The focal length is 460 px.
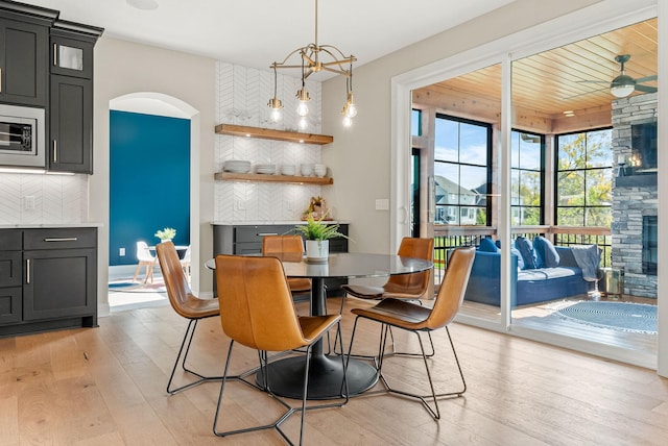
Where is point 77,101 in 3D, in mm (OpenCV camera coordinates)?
(-2275, -1080, 4105)

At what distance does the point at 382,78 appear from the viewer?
5105 millimetres

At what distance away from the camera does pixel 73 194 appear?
4.44 metres

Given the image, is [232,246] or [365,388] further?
[232,246]

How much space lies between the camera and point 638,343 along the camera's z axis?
10.2ft

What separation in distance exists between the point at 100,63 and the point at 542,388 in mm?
4700

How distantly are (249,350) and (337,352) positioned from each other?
0.63 metres

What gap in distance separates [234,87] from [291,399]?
13.2ft

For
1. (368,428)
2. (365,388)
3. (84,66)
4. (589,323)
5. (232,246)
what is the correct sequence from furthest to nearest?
(232,246), (84,66), (589,323), (365,388), (368,428)

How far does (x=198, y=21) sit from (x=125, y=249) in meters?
4.68

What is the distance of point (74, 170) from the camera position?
412 cm

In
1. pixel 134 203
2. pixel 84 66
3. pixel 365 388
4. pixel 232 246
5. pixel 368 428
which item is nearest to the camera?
pixel 368 428

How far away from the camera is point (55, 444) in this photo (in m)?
1.97

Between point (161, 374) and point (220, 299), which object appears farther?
point (161, 374)

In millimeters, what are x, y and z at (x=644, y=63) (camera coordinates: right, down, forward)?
(2057, -1061, 3062)

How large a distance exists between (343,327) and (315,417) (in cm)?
182

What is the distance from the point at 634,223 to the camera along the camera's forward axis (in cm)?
314

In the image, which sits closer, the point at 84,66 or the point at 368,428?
the point at 368,428

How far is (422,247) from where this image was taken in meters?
3.49

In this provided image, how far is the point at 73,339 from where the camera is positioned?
12.0 feet

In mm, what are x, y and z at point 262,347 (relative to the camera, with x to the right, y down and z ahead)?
(-313, 545, 2021)

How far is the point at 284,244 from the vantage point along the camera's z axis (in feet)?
11.9

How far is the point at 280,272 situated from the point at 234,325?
1.23 feet
